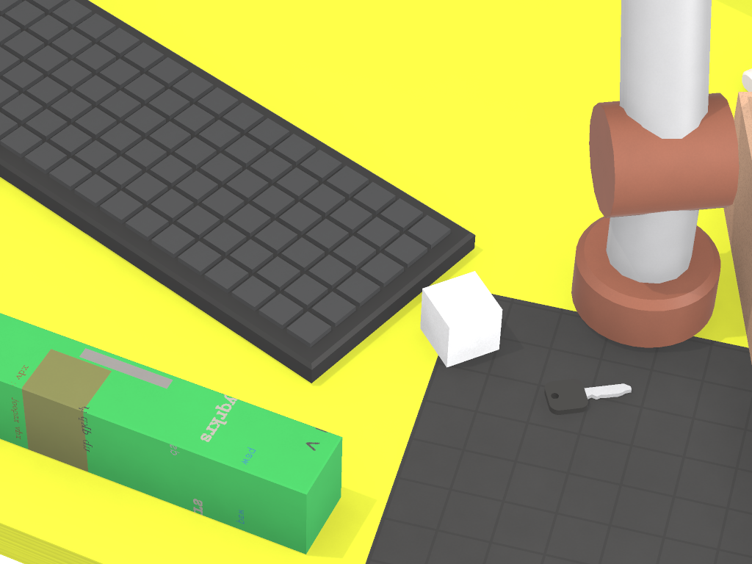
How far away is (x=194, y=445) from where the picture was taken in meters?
1.212

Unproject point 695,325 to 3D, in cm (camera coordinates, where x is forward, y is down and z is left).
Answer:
(132.1, 2.2, -16.3)

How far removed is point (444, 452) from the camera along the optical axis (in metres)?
1.273

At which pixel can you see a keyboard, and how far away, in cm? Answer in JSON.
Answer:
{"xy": [208, 186], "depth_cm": 137.7}

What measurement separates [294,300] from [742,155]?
245 millimetres

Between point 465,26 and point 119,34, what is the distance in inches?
7.94

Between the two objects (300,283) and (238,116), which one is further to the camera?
(238,116)

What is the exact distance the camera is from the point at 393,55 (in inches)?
58.36

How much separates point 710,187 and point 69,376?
32.4 cm

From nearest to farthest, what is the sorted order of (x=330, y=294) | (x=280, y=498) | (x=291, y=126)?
(x=280, y=498) → (x=330, y=294) → (x=291, y=126)

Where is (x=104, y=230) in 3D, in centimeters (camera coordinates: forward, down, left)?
(135.8, -2.7, 14.3)

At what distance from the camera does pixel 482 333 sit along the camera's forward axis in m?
1.306

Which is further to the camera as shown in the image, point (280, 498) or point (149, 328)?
point (149, 328)

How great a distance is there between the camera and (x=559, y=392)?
1.298 metres

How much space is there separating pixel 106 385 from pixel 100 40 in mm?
295

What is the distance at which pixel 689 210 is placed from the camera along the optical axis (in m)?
1.279

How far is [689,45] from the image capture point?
1229mm

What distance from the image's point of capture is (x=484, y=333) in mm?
1307
